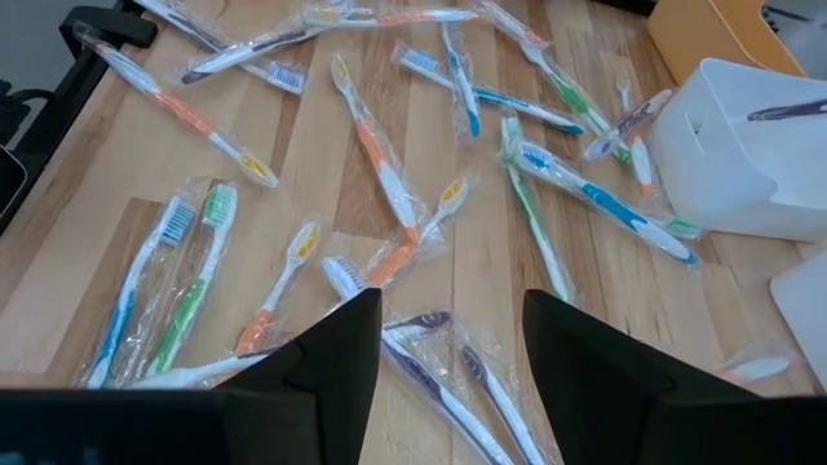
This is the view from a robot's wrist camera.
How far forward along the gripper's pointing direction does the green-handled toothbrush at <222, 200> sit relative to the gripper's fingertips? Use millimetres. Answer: 166 mm.
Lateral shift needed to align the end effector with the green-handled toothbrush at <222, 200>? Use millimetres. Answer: 135 mm to the left.
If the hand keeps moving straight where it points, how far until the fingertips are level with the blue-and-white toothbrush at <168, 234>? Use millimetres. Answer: 143 mm.
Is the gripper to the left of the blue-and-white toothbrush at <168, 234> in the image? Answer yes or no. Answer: No.
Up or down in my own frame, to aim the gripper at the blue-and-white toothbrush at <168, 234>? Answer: Down.
